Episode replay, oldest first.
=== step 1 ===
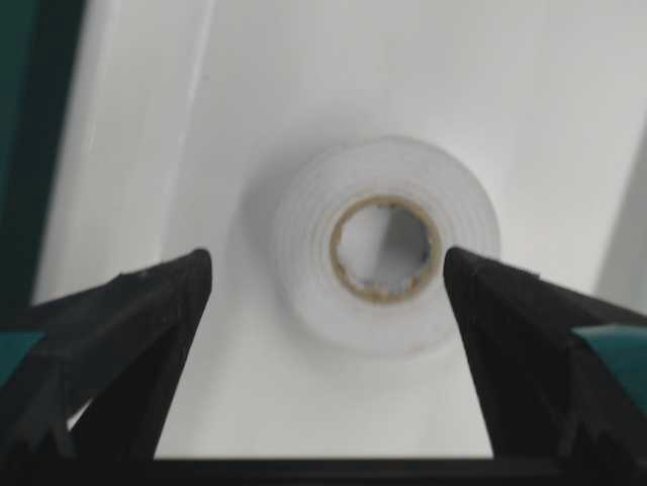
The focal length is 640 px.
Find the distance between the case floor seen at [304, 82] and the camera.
About 228 mm from the camera.
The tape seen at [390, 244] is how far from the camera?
Looks like 223 mm.
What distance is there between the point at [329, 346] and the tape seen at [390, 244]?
About 47 mm apart.
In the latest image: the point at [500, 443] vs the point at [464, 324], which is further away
The point at [464, 324] is further.
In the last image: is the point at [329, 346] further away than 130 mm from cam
yes
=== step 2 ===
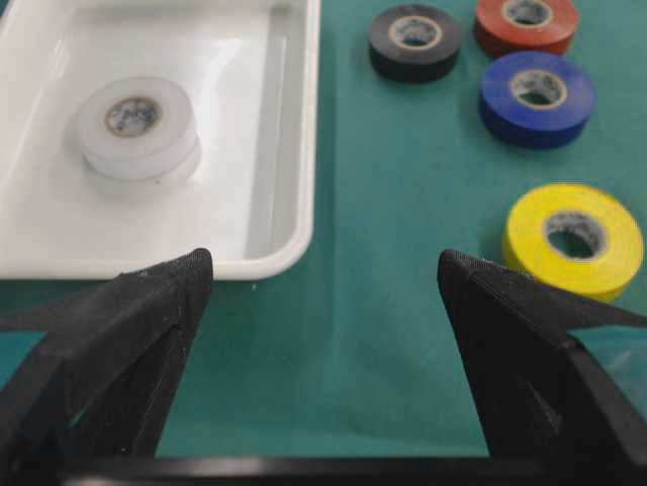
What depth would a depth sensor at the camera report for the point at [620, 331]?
Roughly 101 mm from the viewpoint.
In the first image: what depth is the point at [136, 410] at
Looks like 129 mm.
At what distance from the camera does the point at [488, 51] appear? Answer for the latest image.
Estimated at 471 mm.
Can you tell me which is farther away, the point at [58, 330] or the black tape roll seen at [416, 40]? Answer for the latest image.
That would be the black tape roll seen at [416, 40].
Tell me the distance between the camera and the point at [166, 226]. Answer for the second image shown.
Close to 395 mm.
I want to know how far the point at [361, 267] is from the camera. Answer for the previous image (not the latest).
Estimated at 225 mm.
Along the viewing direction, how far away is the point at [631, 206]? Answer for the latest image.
About 395 mm.
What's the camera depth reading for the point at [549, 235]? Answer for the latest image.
It's roughly 380 mm from the lens.
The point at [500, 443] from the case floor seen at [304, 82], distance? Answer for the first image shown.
144 mm
